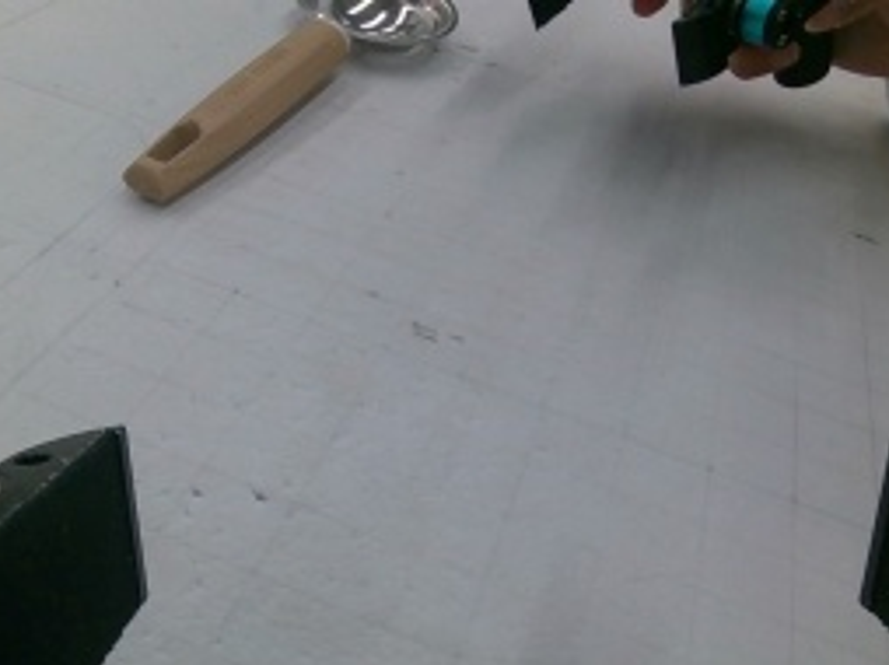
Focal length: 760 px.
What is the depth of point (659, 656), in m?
0.168
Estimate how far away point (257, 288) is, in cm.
22.6
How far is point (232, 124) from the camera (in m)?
0.258
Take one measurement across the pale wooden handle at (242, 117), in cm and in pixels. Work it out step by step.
Physical span ≈ 1.9 cm
Edges: (221, 90), (258, 136)
Span in the image = √((258 − 221)² + (136 − 90)²) = 59 px
